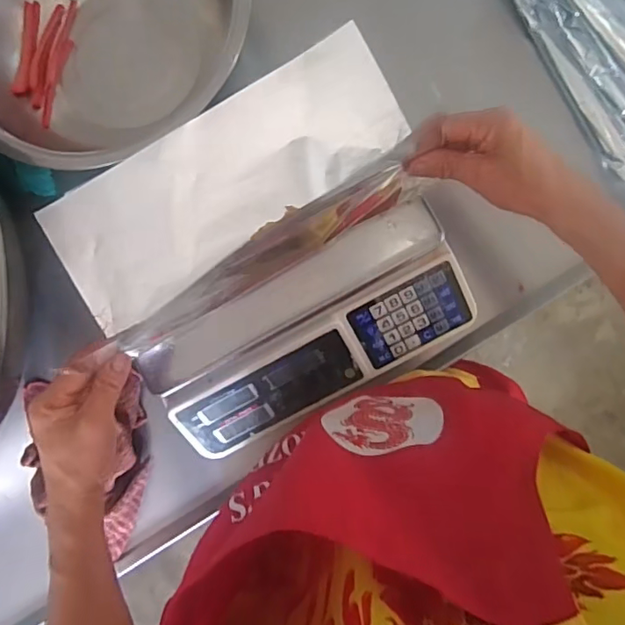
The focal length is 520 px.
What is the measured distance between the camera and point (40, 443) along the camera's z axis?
1.427 feet

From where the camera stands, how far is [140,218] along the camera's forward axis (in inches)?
19.73

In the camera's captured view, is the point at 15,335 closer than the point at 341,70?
No

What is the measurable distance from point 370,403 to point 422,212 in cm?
19.1

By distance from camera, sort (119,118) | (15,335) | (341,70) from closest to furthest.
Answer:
(341,70), (15,335), (119,118)

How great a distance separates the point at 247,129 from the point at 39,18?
34.6 cm

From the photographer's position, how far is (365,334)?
0.54 metres

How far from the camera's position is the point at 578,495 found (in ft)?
1.31

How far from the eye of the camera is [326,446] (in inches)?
14.04

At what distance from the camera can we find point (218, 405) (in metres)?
0.54

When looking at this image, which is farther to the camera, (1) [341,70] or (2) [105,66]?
(2) [105,66]

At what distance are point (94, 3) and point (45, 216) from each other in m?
0.32

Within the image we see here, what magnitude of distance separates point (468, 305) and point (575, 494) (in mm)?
203

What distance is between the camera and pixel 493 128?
1.302ft

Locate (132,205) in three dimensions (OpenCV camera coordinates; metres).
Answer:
(-0.178, -0.110, 0.498)

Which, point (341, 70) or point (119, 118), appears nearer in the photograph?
point (341, 70)

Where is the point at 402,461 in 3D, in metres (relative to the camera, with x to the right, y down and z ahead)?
(0.053, 0.085, 0.335)

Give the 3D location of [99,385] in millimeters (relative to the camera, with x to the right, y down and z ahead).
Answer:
(-179, 56, 443)

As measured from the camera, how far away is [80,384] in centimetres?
44.2

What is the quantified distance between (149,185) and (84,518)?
0.29 meters

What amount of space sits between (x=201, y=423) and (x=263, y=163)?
0.27 m

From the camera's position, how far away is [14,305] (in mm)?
528

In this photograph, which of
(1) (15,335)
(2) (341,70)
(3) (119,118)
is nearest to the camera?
(2) (341,70)
